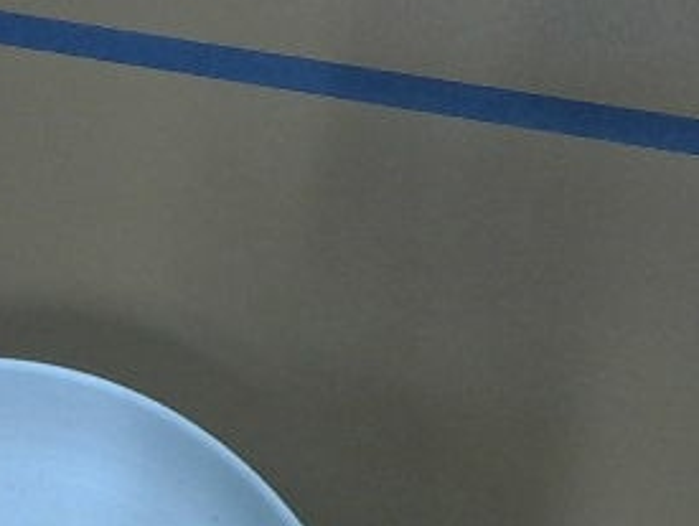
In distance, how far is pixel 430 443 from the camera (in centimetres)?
33.0

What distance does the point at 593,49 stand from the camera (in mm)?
326

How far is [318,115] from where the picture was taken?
33.9cm

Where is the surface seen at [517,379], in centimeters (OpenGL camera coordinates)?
(4.7, -3.3, -32.6)

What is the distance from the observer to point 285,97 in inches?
13.42

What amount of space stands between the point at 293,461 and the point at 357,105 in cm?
10.3

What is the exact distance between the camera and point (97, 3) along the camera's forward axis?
0.352 meters

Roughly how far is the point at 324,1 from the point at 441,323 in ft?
0.326

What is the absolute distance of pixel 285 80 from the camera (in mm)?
341

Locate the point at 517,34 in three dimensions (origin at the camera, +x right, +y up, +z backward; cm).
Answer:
(4.8, 6.5, -33.0)

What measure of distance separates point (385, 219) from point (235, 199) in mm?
44

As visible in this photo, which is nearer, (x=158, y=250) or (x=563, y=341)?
(x=563, y=341)

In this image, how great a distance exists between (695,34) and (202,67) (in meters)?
0.141

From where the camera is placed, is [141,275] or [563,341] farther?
[141,275]

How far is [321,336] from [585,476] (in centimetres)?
8.4

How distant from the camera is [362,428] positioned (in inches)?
13.14

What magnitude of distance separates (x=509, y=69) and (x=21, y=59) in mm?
145

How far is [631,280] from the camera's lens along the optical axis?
1.056ft

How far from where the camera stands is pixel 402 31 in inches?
13.22

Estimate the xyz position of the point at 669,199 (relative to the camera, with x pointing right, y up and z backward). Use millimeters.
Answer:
(89, 18, -321)
